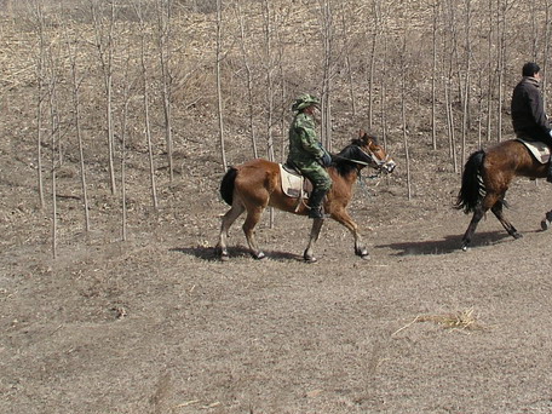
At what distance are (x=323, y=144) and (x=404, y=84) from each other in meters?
2.32

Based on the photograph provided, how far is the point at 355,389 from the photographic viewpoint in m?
6.91

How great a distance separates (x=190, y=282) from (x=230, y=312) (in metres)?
0.91

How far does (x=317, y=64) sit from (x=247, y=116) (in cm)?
190

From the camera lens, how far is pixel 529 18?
1881 cm

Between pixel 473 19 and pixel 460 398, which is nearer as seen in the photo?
pixel 460 398

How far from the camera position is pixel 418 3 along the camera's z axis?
67.2 ft

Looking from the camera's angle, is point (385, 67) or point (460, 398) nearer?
point (460, 398)

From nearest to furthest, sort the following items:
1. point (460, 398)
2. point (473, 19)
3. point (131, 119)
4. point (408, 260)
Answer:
point (460, 398)
point (408, 260)
point (131, 119)
point (473, 19)

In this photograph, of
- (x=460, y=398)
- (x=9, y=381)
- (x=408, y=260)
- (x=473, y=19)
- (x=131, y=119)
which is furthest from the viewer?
(x=473, y=19)

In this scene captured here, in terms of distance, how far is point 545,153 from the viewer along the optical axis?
1059cm

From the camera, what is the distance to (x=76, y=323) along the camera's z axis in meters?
9.21

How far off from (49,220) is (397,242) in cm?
414

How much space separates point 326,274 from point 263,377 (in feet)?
9.08

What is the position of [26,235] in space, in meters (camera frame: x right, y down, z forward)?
(-2.83, 0.31, 11.94)

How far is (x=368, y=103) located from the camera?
50.6 feet

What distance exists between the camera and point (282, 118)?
593 inches

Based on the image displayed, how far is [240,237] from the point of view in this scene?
11603mm

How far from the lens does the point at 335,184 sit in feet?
34.7

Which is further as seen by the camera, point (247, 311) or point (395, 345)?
point (247, 311)

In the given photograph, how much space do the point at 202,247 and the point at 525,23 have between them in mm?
9418

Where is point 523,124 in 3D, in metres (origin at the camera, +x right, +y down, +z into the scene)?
(2.64, -0.88, 10.65)

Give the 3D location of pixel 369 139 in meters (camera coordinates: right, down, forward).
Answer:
(0.97, -0.69, 10.47)
